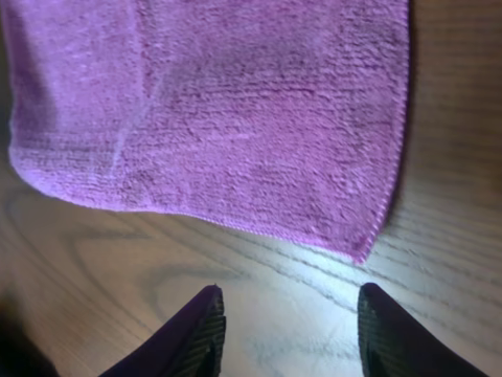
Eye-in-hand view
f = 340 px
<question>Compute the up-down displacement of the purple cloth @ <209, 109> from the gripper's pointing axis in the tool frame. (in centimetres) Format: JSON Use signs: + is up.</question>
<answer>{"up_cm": 3.7}</answer>
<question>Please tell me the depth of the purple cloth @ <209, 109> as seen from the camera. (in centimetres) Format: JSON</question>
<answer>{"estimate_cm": 16.5}</answer>
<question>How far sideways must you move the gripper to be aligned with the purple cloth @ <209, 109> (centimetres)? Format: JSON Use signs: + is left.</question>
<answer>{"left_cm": 3.8}</answer>
